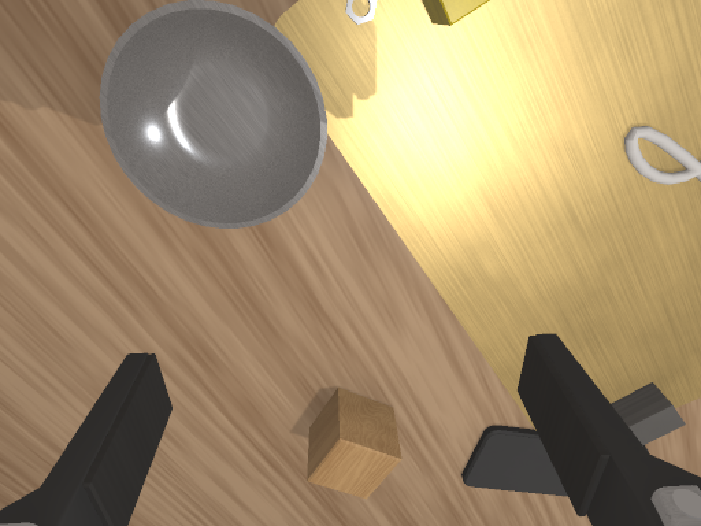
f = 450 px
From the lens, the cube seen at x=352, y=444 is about 28.9 cm away.
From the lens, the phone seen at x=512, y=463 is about 36.6 cm away.
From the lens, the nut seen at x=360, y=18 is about 20.5 cm away.
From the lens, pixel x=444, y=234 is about 26.8 cm away.
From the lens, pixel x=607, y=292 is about 29.3 cm away.
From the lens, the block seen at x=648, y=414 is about 32.1 cm away.
